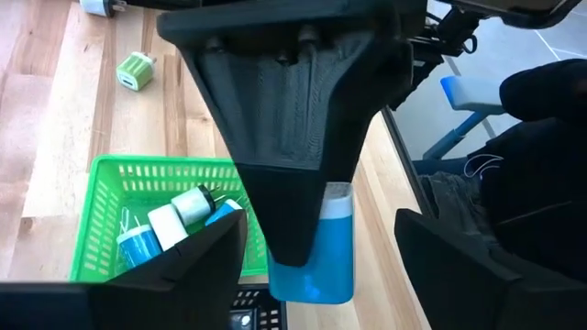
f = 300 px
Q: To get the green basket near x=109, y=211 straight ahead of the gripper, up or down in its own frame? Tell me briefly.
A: Go down.
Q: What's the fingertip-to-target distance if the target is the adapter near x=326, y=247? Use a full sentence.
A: From the end effector fingertips to the adapter near x=326, y=247 it is 14 millimetres.
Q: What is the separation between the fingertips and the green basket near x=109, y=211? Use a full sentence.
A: From the end effector fingertips to the green basket near x=109, y=211 it is 245 millimetres.
